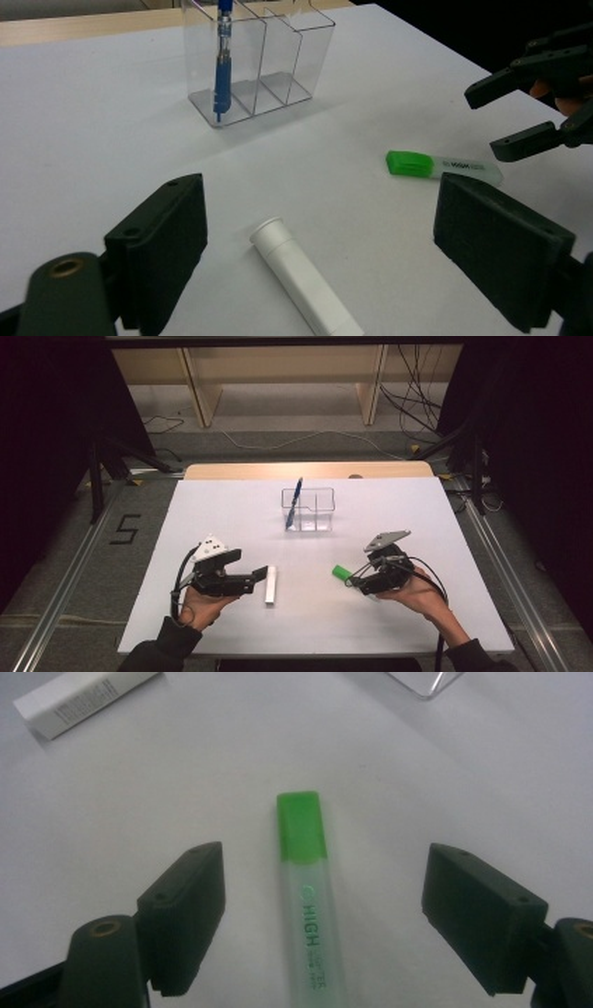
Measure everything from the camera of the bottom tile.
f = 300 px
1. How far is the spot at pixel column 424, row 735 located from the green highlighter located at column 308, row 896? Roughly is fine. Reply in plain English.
About 0.13 metres, straight-line.
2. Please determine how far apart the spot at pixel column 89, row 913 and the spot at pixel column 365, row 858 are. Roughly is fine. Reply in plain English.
roughly 0.15 metres
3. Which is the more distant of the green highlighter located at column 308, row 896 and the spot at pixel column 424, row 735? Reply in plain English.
The spot at pixel column 424, row 735 sits farther back.
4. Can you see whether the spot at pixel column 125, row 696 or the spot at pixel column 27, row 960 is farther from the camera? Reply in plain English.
Farther: the spot at pixel column 125, row 696
